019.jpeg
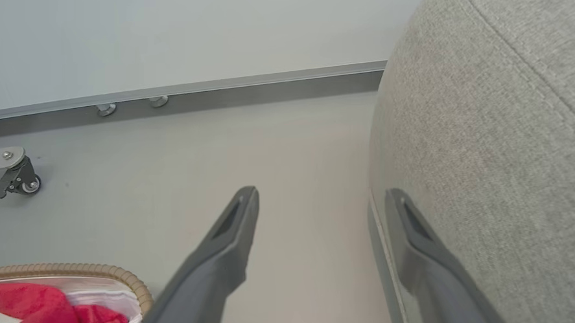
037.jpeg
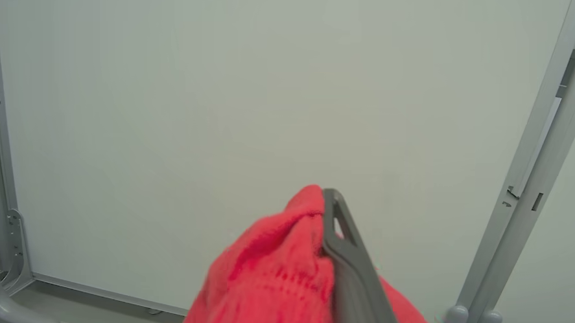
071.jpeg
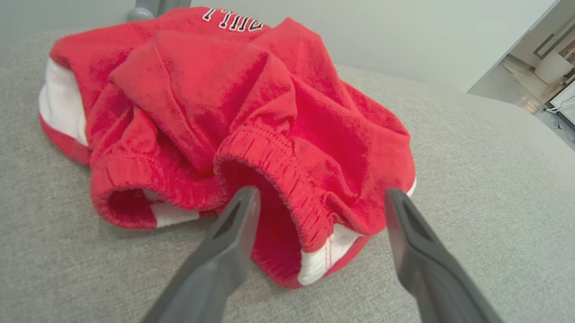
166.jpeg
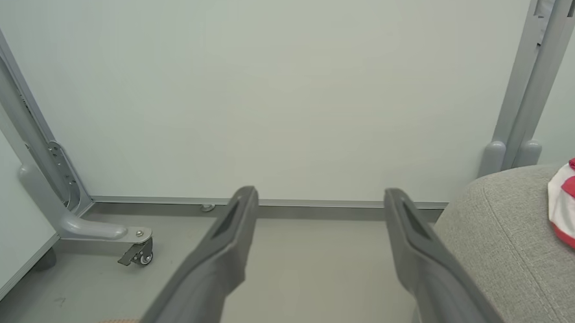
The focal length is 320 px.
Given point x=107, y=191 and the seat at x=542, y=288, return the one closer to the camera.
the seat at x=542, y=288
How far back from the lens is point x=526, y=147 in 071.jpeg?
517mm
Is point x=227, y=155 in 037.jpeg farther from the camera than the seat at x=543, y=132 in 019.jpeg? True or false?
true
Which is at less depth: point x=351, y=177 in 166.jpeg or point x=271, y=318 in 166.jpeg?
point x=271, y=318 in 166.jpeg
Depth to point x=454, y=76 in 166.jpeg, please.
552mm
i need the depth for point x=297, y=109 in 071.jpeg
160mm
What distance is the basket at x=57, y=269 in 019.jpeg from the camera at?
308mm
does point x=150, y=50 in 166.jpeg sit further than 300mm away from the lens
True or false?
true
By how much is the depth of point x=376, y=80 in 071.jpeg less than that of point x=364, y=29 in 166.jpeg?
110mm
